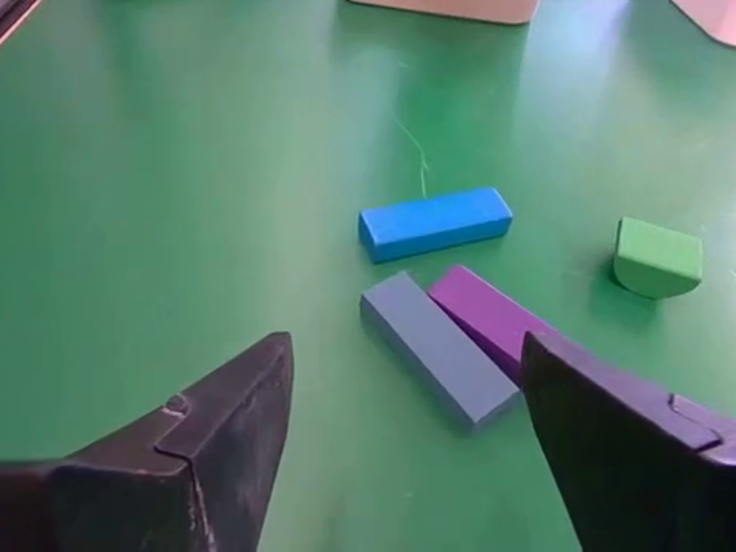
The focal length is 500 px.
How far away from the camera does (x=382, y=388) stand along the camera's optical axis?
0.205m

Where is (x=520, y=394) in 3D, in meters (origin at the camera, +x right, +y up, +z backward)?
(0.063, -0.049, -0.206)

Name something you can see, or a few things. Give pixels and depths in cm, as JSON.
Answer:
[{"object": "green half-round block", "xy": [658, 255], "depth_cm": 23.2}, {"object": "purple bar", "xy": [494, 318], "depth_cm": 21.1}, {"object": "blue bar", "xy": [437, 223], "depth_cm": 24.8}, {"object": "grey-blue bar", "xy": [439, 348], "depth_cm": 20.2}]

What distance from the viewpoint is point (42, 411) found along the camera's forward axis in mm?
191

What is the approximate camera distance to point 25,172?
0.921 ft

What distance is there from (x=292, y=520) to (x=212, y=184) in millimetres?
185

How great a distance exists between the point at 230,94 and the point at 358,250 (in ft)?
0.552

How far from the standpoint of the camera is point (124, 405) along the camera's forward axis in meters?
0.195

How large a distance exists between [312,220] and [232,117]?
0.110 metres

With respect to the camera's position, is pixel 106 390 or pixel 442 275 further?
pixel 442 275

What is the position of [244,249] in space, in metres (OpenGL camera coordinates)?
(-0.062, 0.013, -0.251)

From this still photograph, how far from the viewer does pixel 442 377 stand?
0.193 meters

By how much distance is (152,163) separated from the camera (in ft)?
0.952

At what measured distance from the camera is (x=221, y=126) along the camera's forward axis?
31.8 centimetres

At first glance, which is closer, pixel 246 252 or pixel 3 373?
pixel 3 373

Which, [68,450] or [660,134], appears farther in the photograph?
[660,134]

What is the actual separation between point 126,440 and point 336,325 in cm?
16.3

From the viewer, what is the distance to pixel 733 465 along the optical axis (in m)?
0.056
